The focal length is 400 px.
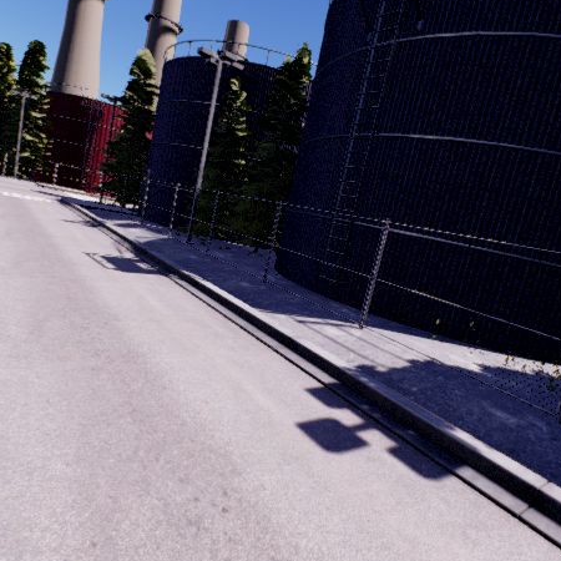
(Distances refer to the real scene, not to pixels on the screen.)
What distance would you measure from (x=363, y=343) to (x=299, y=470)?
19.4ft

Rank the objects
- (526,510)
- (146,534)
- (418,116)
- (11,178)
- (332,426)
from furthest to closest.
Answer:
(11,178), (418,116), (332,426), (526,510), (146,534)

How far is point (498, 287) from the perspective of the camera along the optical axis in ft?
39.1

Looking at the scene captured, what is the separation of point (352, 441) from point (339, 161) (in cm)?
1187

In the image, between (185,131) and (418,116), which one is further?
(185,131)

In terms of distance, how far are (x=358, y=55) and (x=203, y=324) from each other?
11.8 metres

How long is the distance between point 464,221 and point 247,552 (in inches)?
449

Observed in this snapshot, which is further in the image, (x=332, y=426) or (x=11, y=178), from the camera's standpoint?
(x=11, y=178)

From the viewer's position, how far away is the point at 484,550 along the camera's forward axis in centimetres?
381

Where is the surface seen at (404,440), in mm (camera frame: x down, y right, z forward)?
(2291, 1786, 5622)

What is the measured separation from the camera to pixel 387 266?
13383 millimetres

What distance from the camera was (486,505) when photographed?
4523 mm

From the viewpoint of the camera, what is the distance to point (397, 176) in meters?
13.2

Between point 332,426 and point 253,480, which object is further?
point 332,426

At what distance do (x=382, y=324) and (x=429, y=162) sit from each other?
5.40 metres

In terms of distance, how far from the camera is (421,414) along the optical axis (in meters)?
5.94

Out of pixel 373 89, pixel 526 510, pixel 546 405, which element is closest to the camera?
pixel 526 510

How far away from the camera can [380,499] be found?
4279 mm

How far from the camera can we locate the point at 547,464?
584cm

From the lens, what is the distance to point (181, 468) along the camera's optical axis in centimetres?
418

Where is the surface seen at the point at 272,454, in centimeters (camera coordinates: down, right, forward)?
(205, -8, 471)

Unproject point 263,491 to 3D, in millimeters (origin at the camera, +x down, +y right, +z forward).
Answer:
(2142, -160, 4056)

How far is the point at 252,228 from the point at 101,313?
16018mm
